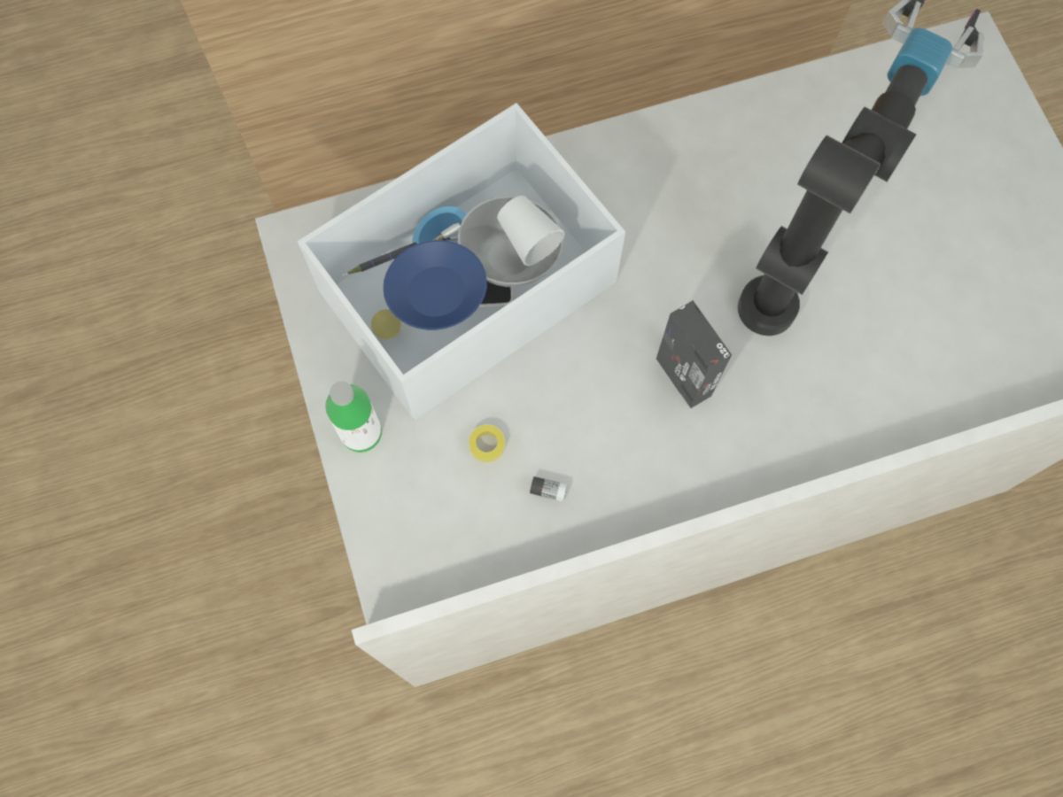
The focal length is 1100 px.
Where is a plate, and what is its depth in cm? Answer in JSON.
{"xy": [435, 285], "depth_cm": 157.3}
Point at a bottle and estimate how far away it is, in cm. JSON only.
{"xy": [353, 416], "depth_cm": 148.7}
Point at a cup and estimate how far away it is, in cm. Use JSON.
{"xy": [530, 230], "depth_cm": 155.1}
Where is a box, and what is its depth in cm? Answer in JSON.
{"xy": [692, 354], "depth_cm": 150.8}
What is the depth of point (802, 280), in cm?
150.1
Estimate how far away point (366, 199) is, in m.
1.56
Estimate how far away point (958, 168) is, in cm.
177.5
